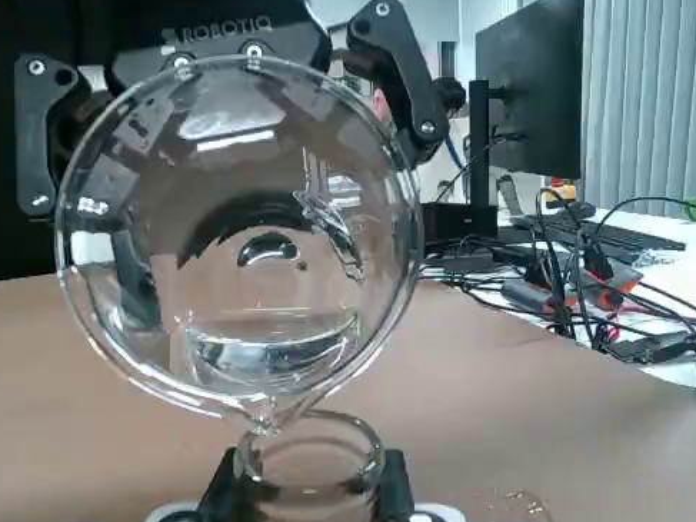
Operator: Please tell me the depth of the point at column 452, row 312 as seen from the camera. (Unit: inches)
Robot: 28.5in
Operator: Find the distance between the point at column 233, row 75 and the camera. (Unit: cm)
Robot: 16.8cm
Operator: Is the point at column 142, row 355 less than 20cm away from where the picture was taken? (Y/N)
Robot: Y
